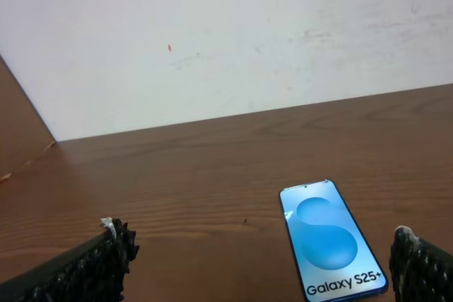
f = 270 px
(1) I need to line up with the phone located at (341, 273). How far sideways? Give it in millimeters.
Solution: right: 72
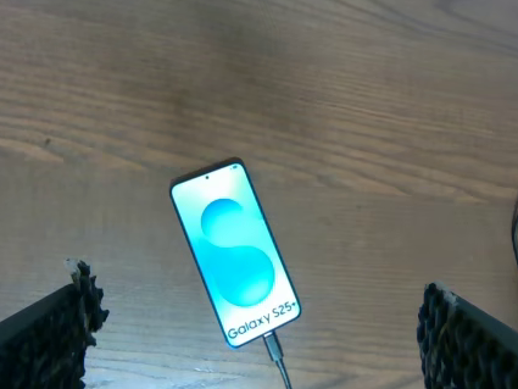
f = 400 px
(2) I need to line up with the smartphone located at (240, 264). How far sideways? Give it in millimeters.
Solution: left: 19
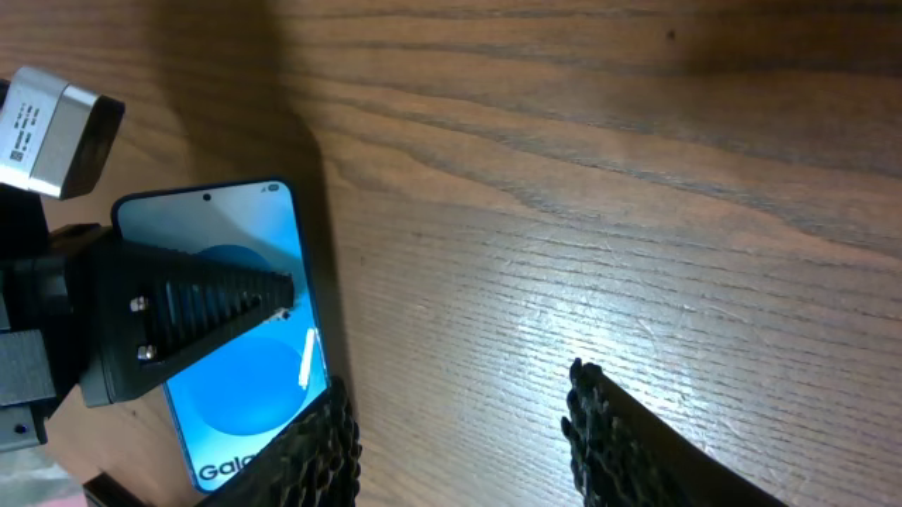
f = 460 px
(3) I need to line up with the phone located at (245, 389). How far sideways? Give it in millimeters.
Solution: left: 101
